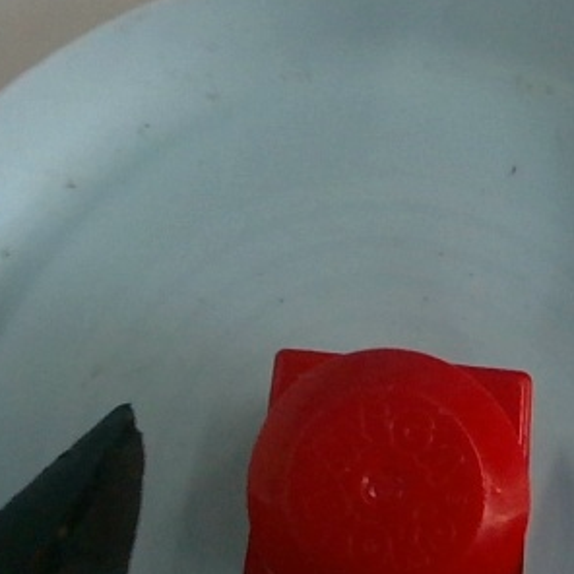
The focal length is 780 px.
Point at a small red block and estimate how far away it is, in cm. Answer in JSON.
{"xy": [388, 464], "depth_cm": 7.9}
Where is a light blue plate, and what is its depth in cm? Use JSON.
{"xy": [466, 159], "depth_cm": 14.0}
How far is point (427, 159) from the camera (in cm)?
14.1
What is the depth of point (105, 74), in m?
0.137
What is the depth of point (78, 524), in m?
0.077
